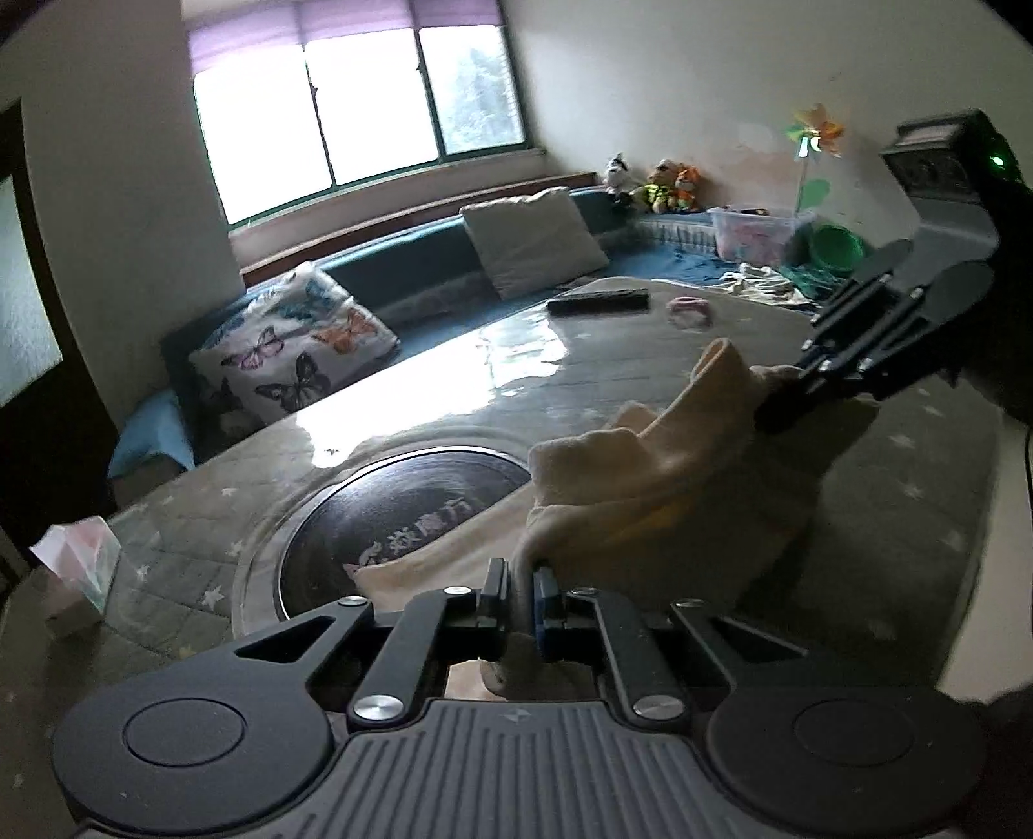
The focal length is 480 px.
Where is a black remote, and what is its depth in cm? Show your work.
Pixel: (625, 298)
Edges: (546, 306), (650, 298)
Span in pixels = √((650 - 546)² + (306 - 298)²) = 104 px
True span ≈ 16.3 cm
Distance from the camera = focal length · true span / span in pixels = 480 · 16.3 / 104 = 75.2 cm
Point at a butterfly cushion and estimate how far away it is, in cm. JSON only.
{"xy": [306, 339], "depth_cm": 146.3}
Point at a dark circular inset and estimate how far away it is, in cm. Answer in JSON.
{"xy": [392, 508], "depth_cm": 39.9}
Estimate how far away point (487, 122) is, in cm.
259.8
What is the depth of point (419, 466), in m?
0.442
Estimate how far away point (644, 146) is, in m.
2.157
